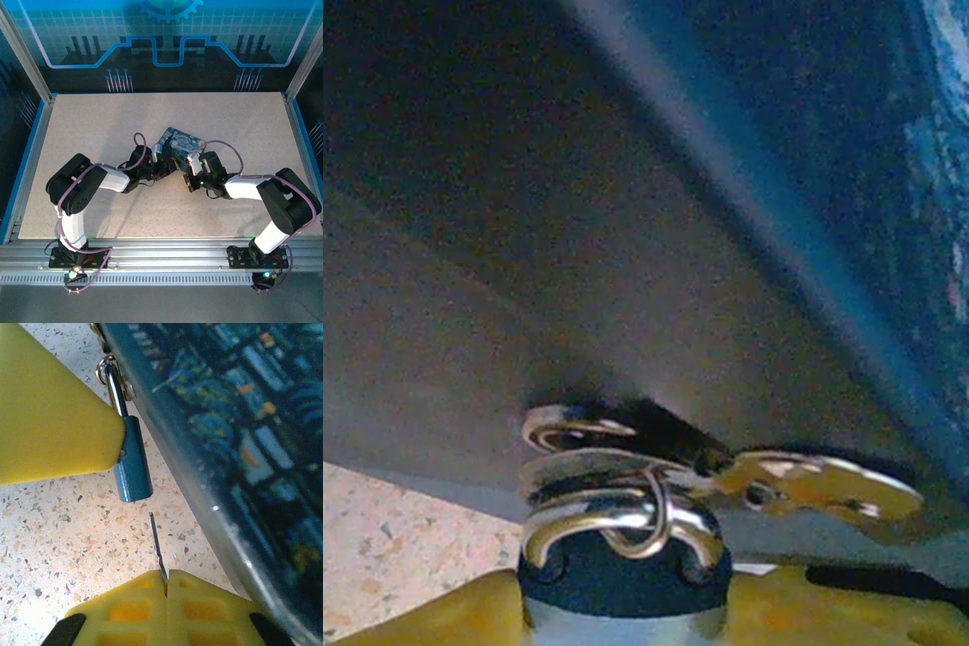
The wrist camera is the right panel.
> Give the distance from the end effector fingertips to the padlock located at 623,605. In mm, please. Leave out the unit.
12
